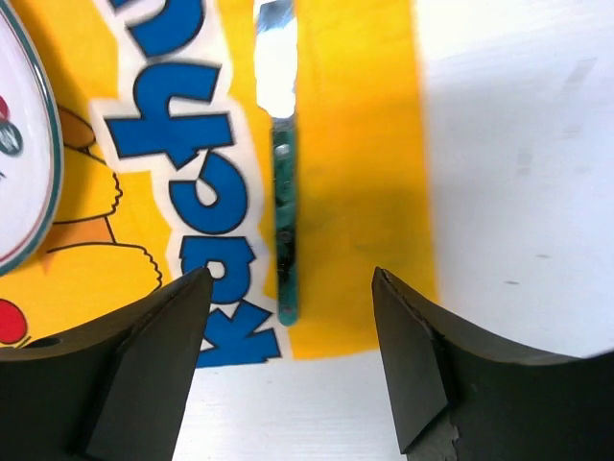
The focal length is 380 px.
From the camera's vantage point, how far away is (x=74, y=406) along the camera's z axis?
0.063 metres

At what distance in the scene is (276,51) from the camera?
17.8 cm

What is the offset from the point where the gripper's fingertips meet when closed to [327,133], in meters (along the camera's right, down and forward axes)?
(0.017, -0.068, 0.041)

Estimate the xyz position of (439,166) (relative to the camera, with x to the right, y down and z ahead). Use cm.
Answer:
(6.8, -3.6, 19.2)

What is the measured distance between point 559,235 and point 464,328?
15.0 centimetres

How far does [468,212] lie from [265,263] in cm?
11.6

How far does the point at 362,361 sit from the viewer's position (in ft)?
0.789

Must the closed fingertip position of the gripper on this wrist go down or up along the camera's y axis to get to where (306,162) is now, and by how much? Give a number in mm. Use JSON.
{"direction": "up", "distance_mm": 55}

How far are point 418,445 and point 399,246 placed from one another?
12.8 centimetres

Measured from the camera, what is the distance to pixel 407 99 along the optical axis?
181 millimetres

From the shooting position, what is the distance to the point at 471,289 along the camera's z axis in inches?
8.49

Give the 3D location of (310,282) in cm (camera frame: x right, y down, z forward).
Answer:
(0.2, 2.7, 22.2)

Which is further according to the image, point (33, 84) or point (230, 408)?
point (230, 408)

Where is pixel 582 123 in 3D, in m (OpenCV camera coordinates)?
(0.133, -0.054, 0.179)

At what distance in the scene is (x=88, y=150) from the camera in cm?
20.3

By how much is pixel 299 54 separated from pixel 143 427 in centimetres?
16.3

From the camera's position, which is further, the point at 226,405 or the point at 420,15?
the point at 226,405

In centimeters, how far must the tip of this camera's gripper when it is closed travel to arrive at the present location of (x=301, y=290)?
7.6

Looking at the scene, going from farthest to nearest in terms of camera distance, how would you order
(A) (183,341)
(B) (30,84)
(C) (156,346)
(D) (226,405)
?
1. (D) (226,405)
2. (B) (30,84)
3. (A) (183,341)
4. (C) (156,346)

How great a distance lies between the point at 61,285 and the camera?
237mm

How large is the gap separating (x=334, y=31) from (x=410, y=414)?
161 mm

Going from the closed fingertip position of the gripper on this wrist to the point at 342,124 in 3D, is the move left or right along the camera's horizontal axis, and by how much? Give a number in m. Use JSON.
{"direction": "right", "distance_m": 0.024}

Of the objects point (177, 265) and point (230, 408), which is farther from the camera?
point (230, 408)

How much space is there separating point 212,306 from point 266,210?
73 millimetres

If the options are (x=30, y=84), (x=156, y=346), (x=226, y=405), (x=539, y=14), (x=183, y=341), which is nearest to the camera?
(x=156, y=346)

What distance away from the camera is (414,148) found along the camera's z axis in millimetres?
189

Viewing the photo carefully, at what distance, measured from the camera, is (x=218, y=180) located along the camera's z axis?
0.203 meters
